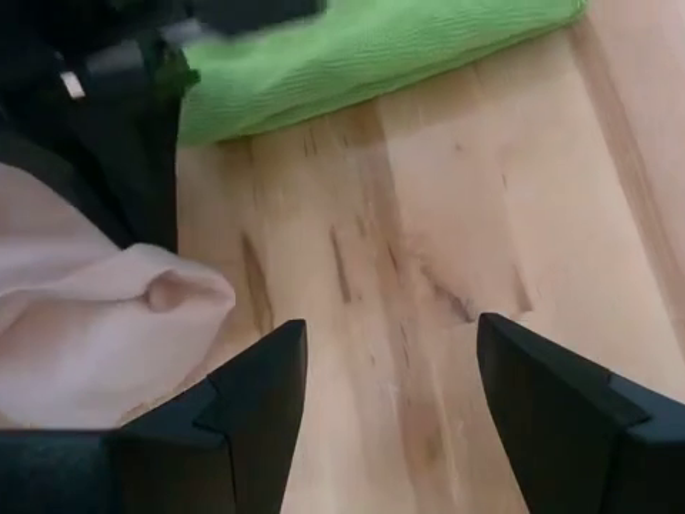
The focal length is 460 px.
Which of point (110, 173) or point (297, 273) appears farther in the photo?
point (297, 273)

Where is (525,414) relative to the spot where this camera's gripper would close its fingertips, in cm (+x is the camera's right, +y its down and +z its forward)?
(2.0, 0.8, -2.8)

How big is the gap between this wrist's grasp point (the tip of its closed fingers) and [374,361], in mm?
81

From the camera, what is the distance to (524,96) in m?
0.202

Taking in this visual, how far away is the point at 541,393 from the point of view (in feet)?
0.250

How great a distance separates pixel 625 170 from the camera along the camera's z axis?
0.180 metres

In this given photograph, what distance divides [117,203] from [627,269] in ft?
0.625

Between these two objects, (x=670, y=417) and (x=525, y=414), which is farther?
(x=525, y=414)

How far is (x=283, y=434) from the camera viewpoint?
0.271ft

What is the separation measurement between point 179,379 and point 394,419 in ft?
0.308

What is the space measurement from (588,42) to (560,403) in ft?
0.627

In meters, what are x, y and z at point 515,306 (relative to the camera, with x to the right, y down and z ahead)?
(0.067, 0.019, 0.177)

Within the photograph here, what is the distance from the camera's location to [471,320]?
18.0 centimetres

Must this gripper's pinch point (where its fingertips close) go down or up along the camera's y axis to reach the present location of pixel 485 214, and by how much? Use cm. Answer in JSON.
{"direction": "up", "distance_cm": 3.8}

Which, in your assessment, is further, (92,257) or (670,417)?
(92,257)

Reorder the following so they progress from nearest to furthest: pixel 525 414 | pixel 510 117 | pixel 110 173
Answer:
pixel 525 414 < pixel 110 173 < pixel 510 117

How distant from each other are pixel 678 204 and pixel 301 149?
0.162 m

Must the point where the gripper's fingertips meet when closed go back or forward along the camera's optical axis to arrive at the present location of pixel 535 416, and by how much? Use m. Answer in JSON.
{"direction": "back", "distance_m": 0.031}

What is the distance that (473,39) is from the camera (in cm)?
19.4

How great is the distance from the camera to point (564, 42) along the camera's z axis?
20.5 cm

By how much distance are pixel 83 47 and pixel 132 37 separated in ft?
0.048

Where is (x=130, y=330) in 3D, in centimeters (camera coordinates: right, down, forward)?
(-8.4, 2.9, 18.3)

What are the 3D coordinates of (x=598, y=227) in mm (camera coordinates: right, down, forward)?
(100, -11, 176)

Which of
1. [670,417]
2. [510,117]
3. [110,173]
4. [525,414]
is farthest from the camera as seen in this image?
[510,117]

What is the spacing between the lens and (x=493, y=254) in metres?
0.185

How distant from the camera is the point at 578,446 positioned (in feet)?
0.218

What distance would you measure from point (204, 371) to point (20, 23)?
0.143m
